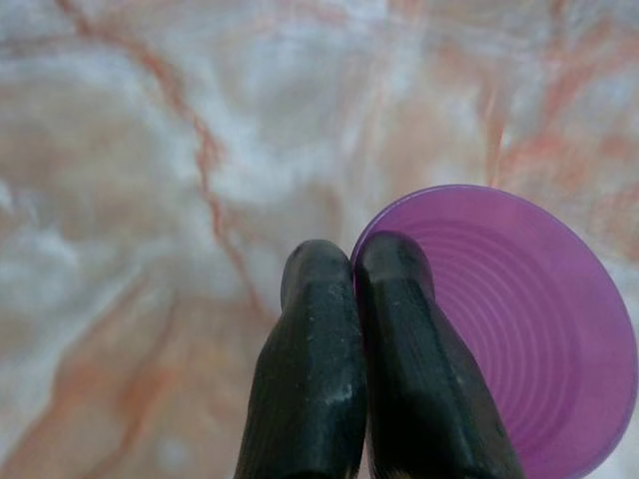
Question: Is point (162, 369) in excess of 0.36 meters from the lens?
Answer: no

Question: Measure how far point (476, 369) and point (448, 274) are from each other. A rough figure will do.
Answer: roughly 0.07 meters

Question: Not the pixel distance, the real one: how far is point (569, 316) from point (204, 231)? A rough figure will do.
Answer: roughly 0.18 meters

Question: Point (448, 274) — depth? A rough figure will do.
Answer: roughly 0.13 meters

Question: How far from point (203, 417) is point (162, 369)? A rough figure will do.
Answer: roughly 0.03 meters

Question: what is distance of point (310, 105) to the camera
A rough figure will do.
Answer: roughly 0.30 meters

Question: Can you tell me whether point (204, 231) or point (476, 369) is closer to the camera?
Answer: point (476, 369)

Question: Point (203, 417) vs point (569, 316), which is nearer the lens?
Answer: point (569, 316)

